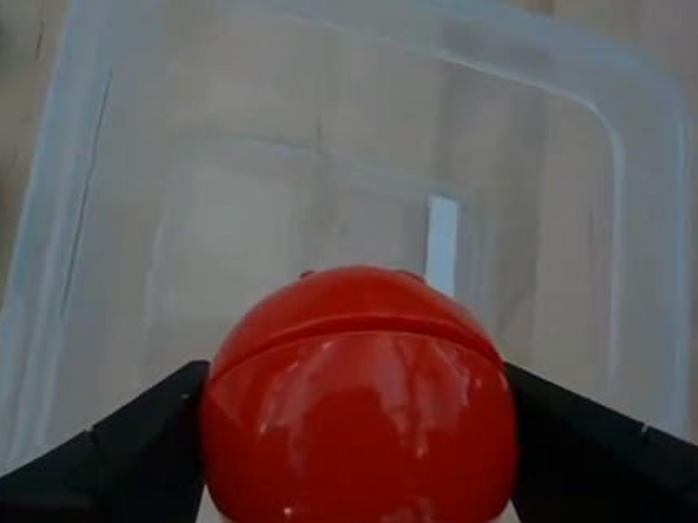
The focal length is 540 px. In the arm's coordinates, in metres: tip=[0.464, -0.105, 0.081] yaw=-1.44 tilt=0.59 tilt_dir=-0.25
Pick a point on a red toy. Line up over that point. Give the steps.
Red toy: at (358, 416)
Where the gripper would land: (350, 391)
Gap right in the picture: about -0.009 m
Gap up in the picture: about -0.004 m
Picture right, in the arm's axes = (cos(yaw), sin(yaw)) = (cos(-1.44), sin(-1.44)) = (0.130, -0.991)
Picture up, in the arm's axes = (-sin(yaw), cos(yaw)) = (0.991, 0.130)
Move = gap right * picture right + gap up * picture up = -0.009 * (0.130, -0.991) + (-0.004) * (0.991, 0.130) = (-0.005, 0.008) m
Target = tip + move = (0.464, -0.105) + (-0.005, 0.008) = (0.459, -0.097) m
Distance to move = sqrt((-0.005)^2 + 0.008^2) = 0.009 m
Lined up before moving (within 0.02 m)? 0.009 < 0.02, so yes
